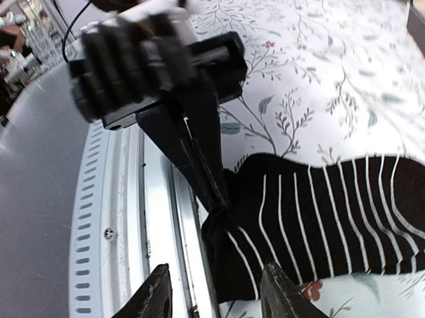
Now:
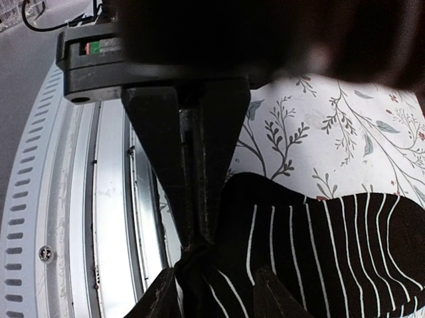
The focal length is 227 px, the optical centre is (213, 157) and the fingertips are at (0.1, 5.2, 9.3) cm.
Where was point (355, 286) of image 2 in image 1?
[355, 236]
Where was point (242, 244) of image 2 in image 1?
[255, 205]
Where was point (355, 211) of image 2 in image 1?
[354, 173]
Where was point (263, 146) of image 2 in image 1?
[274, 132]
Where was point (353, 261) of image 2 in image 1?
[354, 215]
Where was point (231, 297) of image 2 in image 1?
[247, 245]
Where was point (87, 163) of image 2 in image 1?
[138, 166]
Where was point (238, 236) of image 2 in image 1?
[252, 200]
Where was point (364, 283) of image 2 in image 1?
[366, 233]
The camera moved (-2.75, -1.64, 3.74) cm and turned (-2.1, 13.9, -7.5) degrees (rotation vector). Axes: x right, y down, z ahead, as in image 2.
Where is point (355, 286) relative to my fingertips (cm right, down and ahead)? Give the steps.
Same point in image 1: (355, 236)
Lens distortion: too large to triangulate
Depth by eye ≈ 9.5 cm
Right of the camera ≈ 8.0 cm
Down from the camera ≈ 7.2 cm
From the fingertips = (right, down, depth) − fingertips = (8.0, 7.2, 9.5) − (0.1, 5.2, 9.3) = (7.9, 2.0, 0.2) cm
Between the fingers? no
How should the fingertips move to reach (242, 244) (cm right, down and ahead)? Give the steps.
Same point in image 1: (255, 205)
Lens distortion: small
Without the rotation = (255, 205) rotated by (2.1, -13.9, 7.5) degrees = (194, 197)
Parallax in x = 194 − 242 = -48 px
Pixels from centre = 194 − 213 = -19 px
Depth = (focal length × move right − pixels from centre × move ahead) / parallax = (227 × (-2.75) − (-19) × 3.74) / (-48) = (-624.25 − (-71.06)) / (-48) = -553.19 / (-48) = 11.5 cm
Right of the camera ≈ 1.5 cm
Down from the camera ≈ 4.7 cm
From the fingertips = (right, down, depth) − fingertips = (1.5, 4.7, 11.5) − (0.1, 5.2, 9.3) = (1.4, -0.5, 2.2) cm
Between the fingers? no
